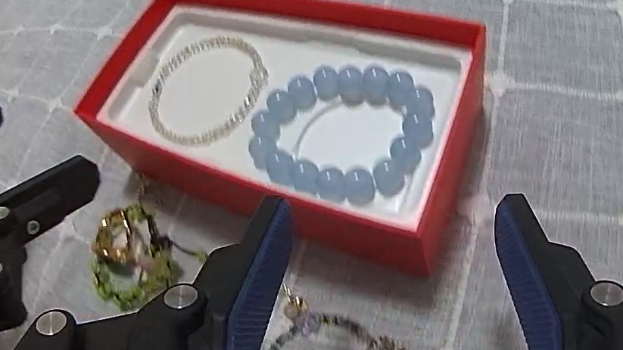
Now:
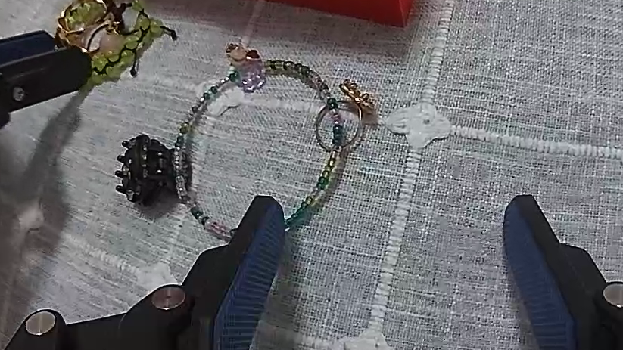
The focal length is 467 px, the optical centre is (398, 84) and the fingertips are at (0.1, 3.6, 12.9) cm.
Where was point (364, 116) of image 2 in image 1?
out of view
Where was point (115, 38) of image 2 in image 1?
[157, 258]
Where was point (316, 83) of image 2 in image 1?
[361, 335]
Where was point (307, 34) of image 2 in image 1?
[347, 279]
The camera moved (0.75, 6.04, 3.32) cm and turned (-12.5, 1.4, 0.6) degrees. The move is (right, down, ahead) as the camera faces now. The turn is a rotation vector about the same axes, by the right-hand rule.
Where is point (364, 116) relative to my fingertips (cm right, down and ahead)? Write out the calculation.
Match in image 1: out of view, so can't triangulate
Estimated depth ≈ 14.9 cm
Right of the camera = (x - centre x) · depth / focal length = (364 - 398) · 14.9 / 467 = -1.1 cm
Down from the camera = (y - centre y) · depth / focal length = (116 - 84) · 14.9 / 467 = 1.0 cm
Offset = (right, down, depth) - fingertips = (-1.1, 1.0, 14.9) - (0.1, 3.6, 12.9) = (-1.2, -2.6, 2.0) cm
Would closing now pinch that exact spot? no
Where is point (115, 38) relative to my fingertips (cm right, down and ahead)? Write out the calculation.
Match in image 1: (157, 258)
Lens distortion: too large to triangulate
Estimated depth ≈ 17.3 cm
Right of the camera ≈ -12.1 cm
Down from the camera ≈ -2.0 cm
Offset = (right, down, depth) - fingertips = (-12.1, -2.0, 17.3) - (0.1, 3.6, 12.9) = (-12.2, -5.6, 4.4) cm
Would closing now pinch that exact spot? no
